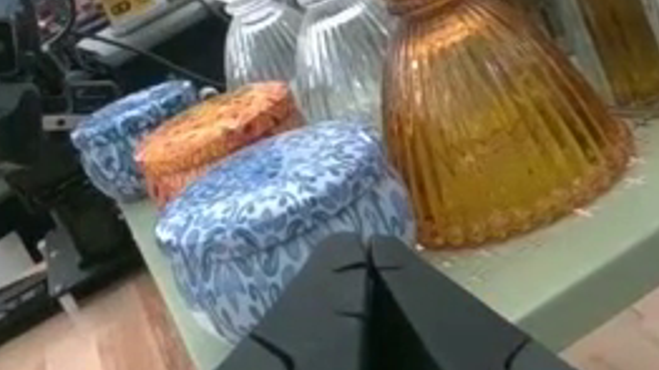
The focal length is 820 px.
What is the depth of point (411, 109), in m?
0.22
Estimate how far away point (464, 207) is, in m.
0.21
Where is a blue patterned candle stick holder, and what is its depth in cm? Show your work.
Position in the image: (305, 187)
Edge pixels: (177, 281), (384, 161)
Apparent size = √((384 - 177)² + (281 - 161)²) = 239 px
Actual size ≈ 6.1 cm
Depth = focal length × actual size / apparent size = 820 × 6.1 / 239 = 20.9 cm
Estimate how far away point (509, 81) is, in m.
0.21
